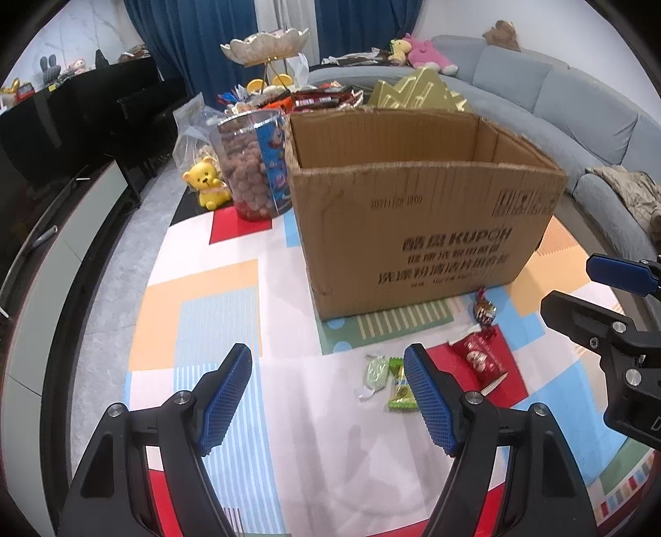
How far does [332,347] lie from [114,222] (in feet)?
5.326

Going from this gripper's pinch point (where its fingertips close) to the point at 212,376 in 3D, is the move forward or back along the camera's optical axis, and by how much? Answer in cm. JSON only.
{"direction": "back", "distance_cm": 4.6}

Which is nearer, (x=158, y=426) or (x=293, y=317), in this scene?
(x=158, y=426)

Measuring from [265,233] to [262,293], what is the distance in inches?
3.91

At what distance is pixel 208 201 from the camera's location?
0.380 metres

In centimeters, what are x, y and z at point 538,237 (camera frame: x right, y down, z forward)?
(20.6, -4.2, 18.3)

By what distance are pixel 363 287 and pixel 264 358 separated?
0.115 metres

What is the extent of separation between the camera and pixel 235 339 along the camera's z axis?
24.3 centimetres

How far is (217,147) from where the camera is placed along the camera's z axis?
0.866ft

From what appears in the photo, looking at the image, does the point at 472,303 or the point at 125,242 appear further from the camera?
the point at 125,242

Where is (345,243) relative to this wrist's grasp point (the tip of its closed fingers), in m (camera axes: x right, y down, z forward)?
(0.012, -0.059, 0.033)

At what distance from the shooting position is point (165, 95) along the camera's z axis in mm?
1326

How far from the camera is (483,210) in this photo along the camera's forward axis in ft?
0.499

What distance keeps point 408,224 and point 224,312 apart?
8.27 inches

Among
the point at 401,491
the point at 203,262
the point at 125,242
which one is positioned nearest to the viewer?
the point at 401,491

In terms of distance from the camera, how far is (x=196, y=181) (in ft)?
1.145

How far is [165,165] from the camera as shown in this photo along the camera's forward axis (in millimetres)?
1713

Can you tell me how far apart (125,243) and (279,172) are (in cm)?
133.0

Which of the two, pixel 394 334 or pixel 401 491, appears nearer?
pixel 401 491

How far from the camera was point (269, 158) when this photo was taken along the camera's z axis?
28.5 centimetres

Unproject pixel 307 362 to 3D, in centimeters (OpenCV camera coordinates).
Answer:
(-1.8, 7.4, 22.3)

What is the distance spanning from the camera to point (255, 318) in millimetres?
256

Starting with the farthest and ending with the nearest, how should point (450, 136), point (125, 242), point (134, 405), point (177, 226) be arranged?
1. point (125, 242)
2. point (177, 226)
3. point (450, 136)
4. point (134, 405)

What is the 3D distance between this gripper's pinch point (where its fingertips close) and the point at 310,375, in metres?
0.100

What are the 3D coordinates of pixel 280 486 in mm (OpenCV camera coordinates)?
(-39, 168, 155)

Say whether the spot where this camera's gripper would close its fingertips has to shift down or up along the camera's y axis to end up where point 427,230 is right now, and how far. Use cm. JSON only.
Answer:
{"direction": "up", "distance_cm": 6.9}

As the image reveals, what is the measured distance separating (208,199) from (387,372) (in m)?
0.375
